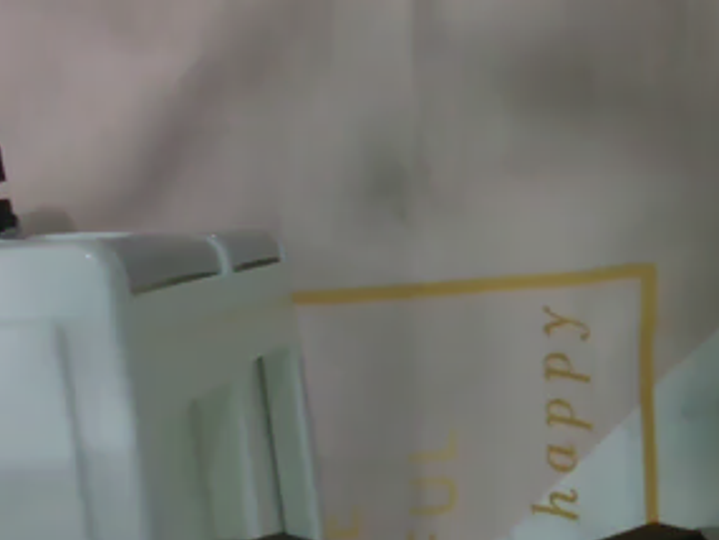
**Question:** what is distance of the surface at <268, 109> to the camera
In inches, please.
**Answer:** 16.8

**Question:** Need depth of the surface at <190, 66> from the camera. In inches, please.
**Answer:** 16.9

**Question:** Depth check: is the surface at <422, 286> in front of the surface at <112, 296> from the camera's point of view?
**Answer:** no

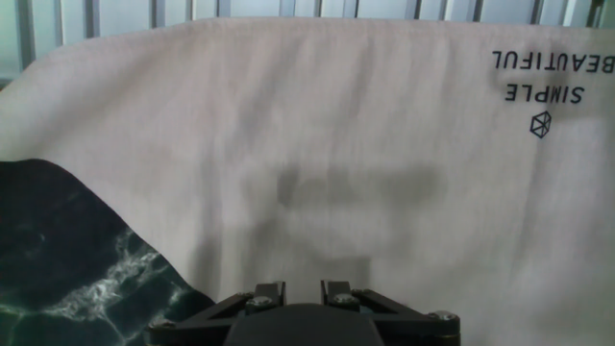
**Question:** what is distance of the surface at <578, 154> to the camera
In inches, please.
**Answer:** 11.9

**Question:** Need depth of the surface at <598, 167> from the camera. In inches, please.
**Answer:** 12.1

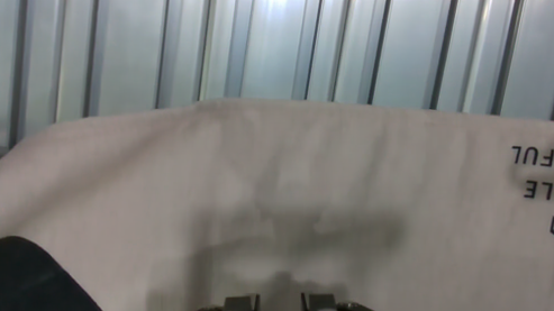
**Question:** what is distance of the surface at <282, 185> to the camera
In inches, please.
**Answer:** 12.0

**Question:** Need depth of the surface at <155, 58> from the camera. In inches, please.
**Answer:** 11.7

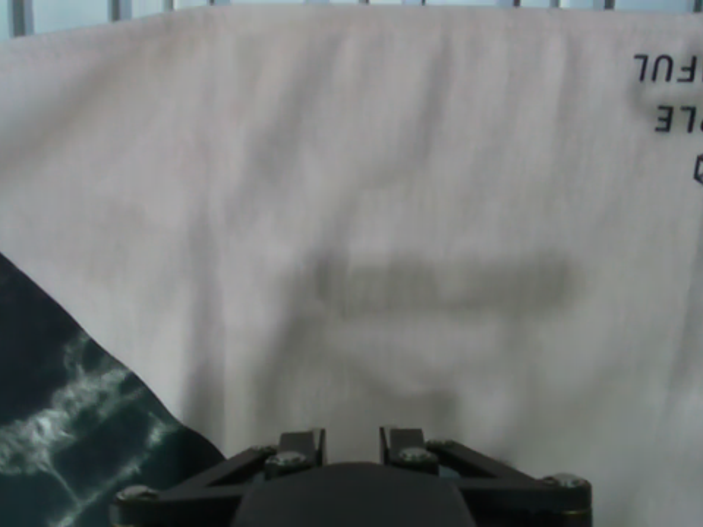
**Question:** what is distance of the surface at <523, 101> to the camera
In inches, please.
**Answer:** 11.1

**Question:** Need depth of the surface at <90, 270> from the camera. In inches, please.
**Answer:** 11.7

